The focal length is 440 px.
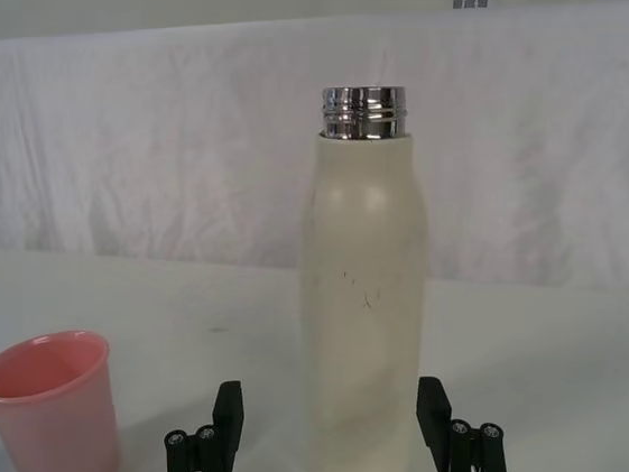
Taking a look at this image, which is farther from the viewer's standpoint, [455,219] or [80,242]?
[80,242]

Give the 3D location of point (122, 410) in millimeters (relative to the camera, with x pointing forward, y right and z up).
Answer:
(332, -147, -134)

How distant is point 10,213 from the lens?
731 millimetres

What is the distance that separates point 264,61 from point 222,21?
0.930 ft

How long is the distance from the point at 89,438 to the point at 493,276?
1.634ft

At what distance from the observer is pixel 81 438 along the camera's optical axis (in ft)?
0.806

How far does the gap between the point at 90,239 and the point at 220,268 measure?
0.264m

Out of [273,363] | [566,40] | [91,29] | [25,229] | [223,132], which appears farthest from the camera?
[91,29]

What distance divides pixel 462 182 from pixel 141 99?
44.8cm

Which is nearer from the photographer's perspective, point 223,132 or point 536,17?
point 536,17

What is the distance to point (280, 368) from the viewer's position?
378 millimetres

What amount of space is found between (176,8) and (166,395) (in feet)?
2.313

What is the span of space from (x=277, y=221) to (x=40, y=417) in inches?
16.86

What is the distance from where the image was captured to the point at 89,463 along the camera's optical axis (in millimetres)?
254

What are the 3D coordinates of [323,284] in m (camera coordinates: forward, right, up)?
(0.213, 0.004, -0.023)

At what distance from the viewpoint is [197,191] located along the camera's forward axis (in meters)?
0.642

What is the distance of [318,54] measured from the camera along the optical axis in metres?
0.548

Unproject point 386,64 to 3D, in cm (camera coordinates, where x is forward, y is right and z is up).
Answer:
(53.5, 8.6, 20.6)

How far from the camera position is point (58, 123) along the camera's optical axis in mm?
661

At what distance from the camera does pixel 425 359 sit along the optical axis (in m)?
0.386

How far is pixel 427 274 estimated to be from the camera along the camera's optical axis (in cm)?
60.4

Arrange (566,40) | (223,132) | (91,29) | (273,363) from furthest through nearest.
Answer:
(91,29) > (223,132) > (566,40) > (273,363)

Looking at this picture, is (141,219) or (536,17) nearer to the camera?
(536,17)
